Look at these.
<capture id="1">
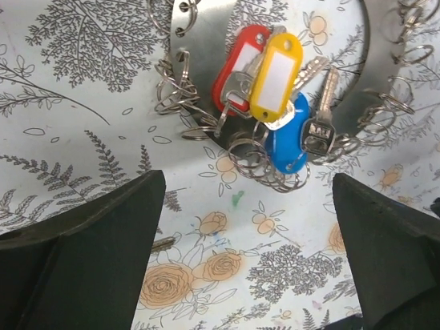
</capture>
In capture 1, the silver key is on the right.
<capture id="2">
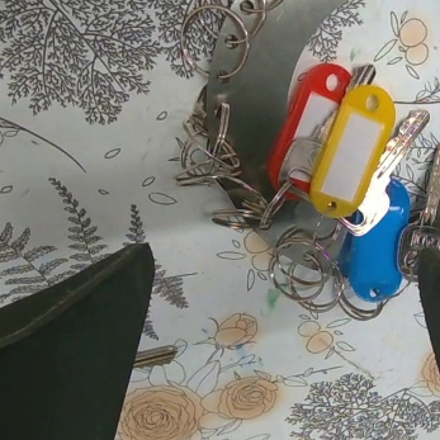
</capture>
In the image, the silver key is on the right.
